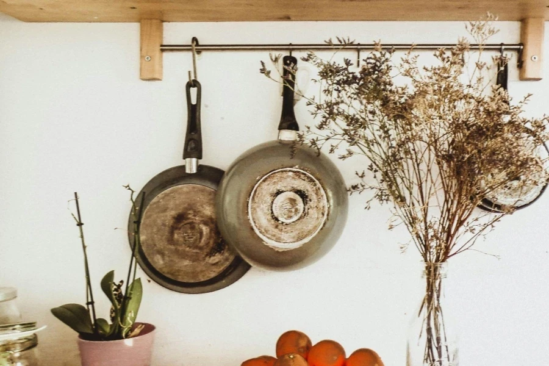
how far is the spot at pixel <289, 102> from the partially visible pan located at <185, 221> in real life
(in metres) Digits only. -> 0.34
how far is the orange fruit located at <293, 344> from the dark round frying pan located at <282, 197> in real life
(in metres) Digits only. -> 0.29
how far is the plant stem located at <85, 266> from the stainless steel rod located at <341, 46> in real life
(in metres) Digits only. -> 0.70
